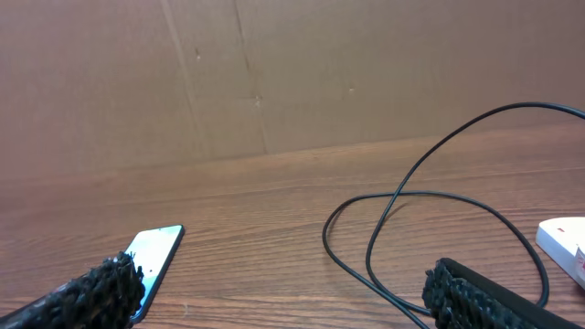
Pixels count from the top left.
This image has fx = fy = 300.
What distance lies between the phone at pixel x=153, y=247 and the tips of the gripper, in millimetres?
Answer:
approx. 377 mm
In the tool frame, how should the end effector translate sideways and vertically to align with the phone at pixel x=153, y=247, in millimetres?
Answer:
left 192 mm, then down 205 mm
